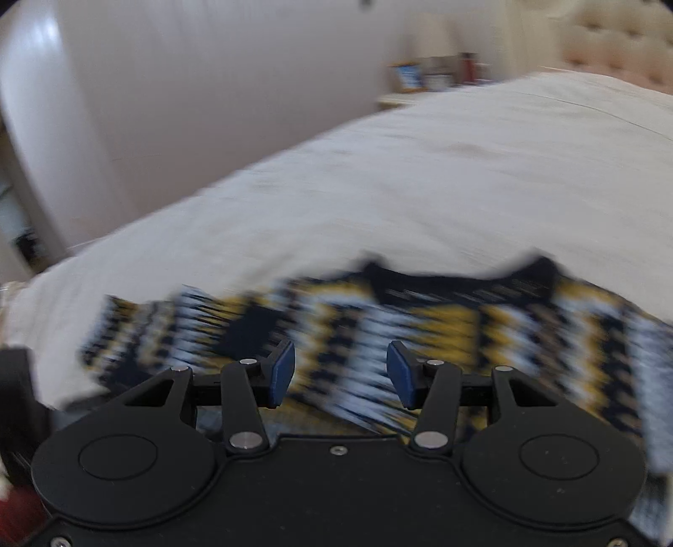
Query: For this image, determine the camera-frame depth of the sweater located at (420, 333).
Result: Its depth is about 23.8 centimetres.
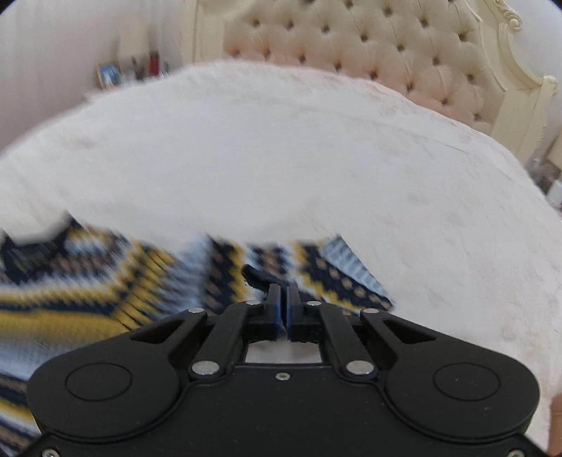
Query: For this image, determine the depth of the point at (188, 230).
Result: Its depth is about 30.9 centimetres.
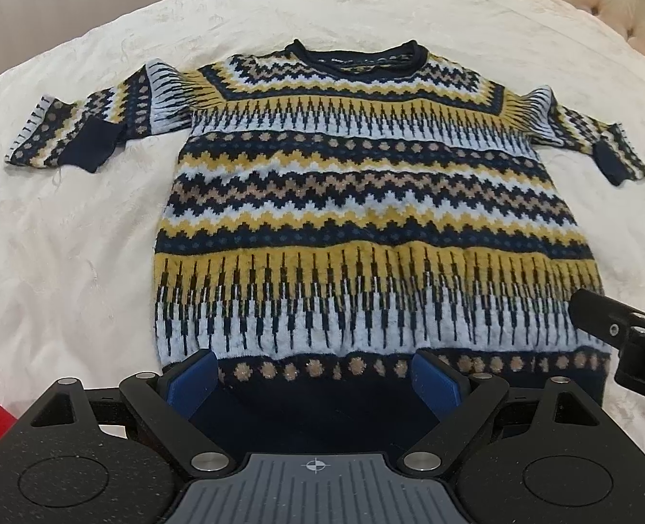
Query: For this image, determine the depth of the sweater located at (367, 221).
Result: Its depth is about 27.7 centimetres.
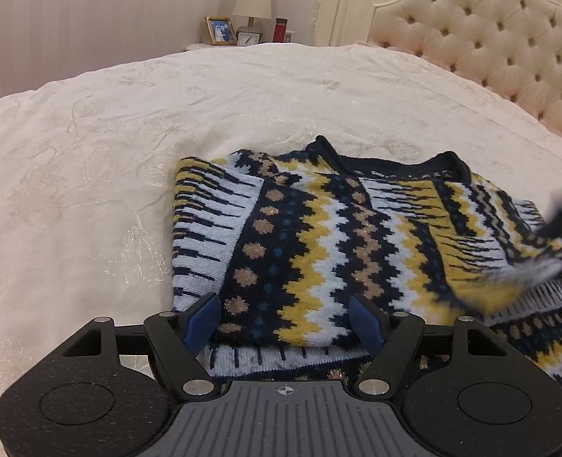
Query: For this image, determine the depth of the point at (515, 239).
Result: Its depth is about 23.6 centimetres.
